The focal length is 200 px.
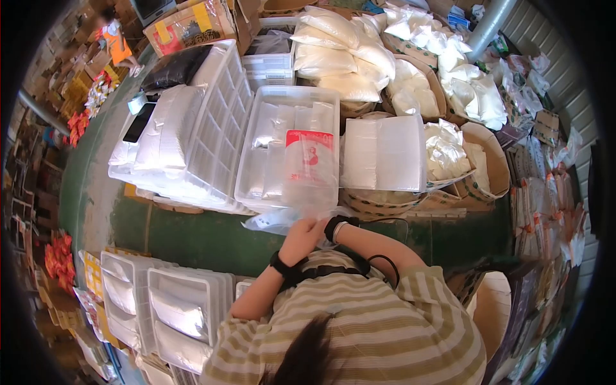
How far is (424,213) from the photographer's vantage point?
1232 mm

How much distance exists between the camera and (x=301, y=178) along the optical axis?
2.334 ft

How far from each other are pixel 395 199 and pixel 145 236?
2024mm

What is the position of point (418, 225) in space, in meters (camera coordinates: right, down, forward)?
(0.915, 0.281, 1.352)

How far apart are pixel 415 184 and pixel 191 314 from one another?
1186 millimetres

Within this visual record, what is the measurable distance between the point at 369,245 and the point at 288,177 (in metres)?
0.43

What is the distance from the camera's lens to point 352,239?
1.376ft

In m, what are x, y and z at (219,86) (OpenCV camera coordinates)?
(-0.279, -0.348, 0.549)

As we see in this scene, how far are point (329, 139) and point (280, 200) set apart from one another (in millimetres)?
334

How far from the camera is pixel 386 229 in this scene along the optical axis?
4.511 feet

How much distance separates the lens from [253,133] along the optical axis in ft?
2.83

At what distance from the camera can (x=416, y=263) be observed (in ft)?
1.00

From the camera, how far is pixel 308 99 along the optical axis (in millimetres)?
961

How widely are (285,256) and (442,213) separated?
4.759 feet

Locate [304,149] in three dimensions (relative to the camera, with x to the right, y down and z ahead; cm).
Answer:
(0.4, -15.9, 76.4)

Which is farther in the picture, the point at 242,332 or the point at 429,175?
the point at 429,175

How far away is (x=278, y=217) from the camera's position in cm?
65.3

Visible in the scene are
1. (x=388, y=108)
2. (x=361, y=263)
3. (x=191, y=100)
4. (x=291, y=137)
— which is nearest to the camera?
(x=361, y=263)

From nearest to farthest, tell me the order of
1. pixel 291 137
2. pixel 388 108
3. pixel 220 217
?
1. pixel 291 137
2. pixel 388 108
3. pixel 220 217

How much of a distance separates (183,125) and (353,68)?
34.98 inches

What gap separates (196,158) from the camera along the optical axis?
19.76 inches

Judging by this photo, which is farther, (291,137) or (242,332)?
(291,137)

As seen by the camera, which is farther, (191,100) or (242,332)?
(191,100)
